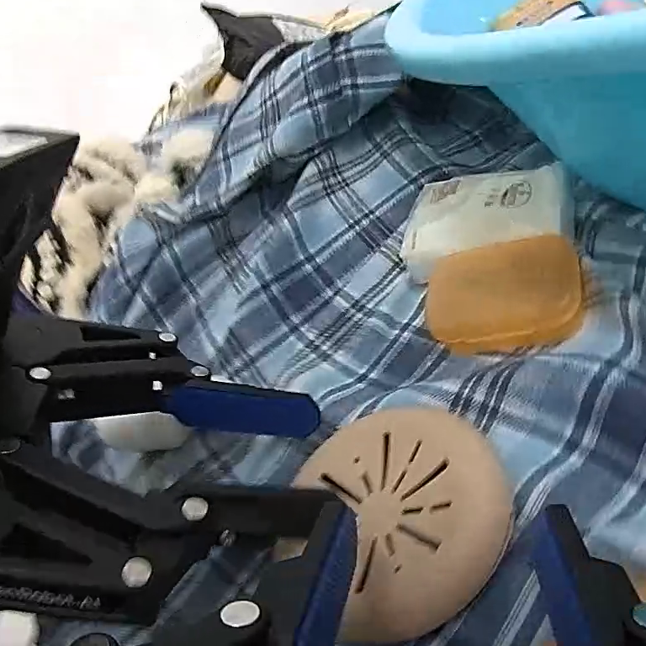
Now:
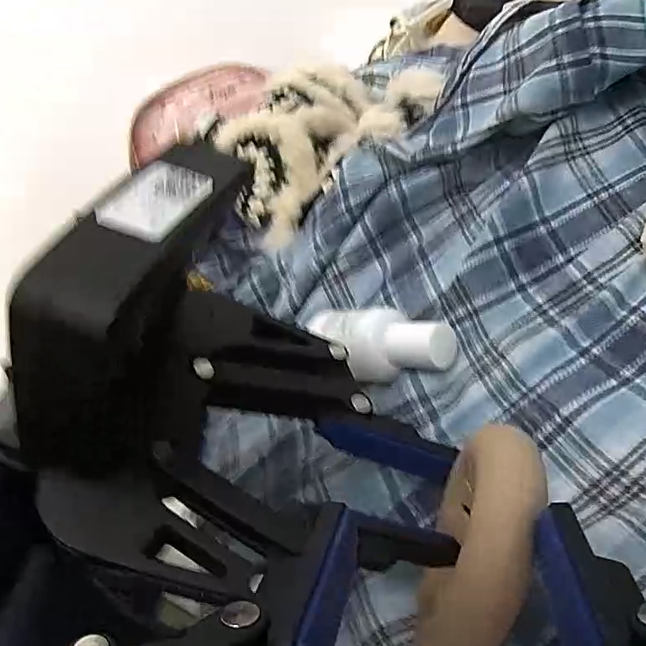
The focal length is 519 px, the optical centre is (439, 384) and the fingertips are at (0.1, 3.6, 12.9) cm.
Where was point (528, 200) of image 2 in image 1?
[291, 241]
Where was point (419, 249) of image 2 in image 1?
[196, 309]
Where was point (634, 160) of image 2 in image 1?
[393, 182]
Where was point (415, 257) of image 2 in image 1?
[193, 318]
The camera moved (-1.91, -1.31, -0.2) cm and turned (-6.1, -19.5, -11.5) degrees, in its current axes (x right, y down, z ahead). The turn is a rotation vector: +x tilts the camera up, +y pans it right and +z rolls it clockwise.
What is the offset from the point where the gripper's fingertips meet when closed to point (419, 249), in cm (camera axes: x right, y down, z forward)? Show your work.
In image 1: (196, 309)
Lens distortion: too large to triangulate
Depth ≈ 33.3 cm
Right of the camera ≈ -1.3 cm
Down from the camera ≈ -8.9 cm
From the fingertips = (right, down, depth) - fingertips = (-1.3, -8.9, 33.3) - (0.1, 3.6, 12.9) = (-1.4, -12.5, 20.4) cm
Would the fingertips close on that exact spot? no
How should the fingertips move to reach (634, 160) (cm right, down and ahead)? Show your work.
In image 1: (393, 182)
Lens distortion: too large to triangulate
Depth ≈ 29.0 cm
Right of the camera ≈ 12.4 cm
Down from the camera ≈ -14.2 cm
From the fingertips = (right, down, depth) - fingertips = (12.4, -14.2, 29.0) - (0.1, 3.6, 12.9) = (12.3, -17.8, 16.1) cm
Would the fingertips close on that exact spot? no
